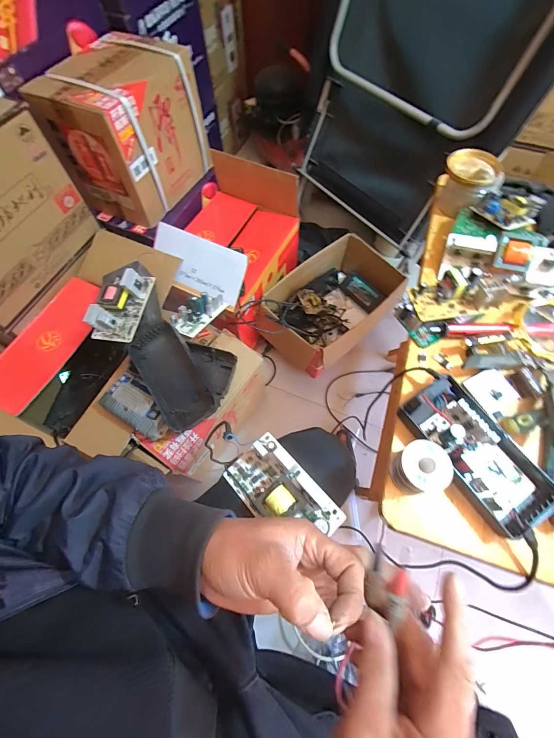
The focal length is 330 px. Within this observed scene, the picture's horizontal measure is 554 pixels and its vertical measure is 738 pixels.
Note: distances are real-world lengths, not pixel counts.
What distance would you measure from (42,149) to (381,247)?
1045 millimetres

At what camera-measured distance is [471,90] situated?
29.78 inches

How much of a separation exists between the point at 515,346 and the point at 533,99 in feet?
1.74

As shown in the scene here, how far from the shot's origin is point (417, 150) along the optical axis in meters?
0.84

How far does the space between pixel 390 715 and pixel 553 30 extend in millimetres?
977

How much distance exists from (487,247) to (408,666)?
51.3 centimetres

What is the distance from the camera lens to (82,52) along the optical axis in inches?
27.79

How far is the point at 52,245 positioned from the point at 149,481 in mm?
755

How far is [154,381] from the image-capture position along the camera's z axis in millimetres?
678

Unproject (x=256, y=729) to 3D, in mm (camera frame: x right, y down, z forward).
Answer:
(-24, 421, 397)

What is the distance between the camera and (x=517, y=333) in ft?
1.49

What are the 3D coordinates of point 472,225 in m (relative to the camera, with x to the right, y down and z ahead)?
(0.321, -0.237, 0.533)

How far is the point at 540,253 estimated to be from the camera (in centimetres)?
49.0

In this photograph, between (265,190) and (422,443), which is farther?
(265,190)

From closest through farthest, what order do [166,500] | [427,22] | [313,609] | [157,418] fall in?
[313,609], [166,500], [157,418], [427,22]

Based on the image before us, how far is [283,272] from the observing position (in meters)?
1.03

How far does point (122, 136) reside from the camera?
0.68 m

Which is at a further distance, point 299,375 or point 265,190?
point 299,375

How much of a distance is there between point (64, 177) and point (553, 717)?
159.1cm

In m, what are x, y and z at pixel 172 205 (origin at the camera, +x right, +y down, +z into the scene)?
(-0.295, -0.466, 0.917)

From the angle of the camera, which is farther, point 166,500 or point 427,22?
point 427,22

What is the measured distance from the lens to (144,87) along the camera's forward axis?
666 millimetres

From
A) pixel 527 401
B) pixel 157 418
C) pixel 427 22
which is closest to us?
pixel 527 401
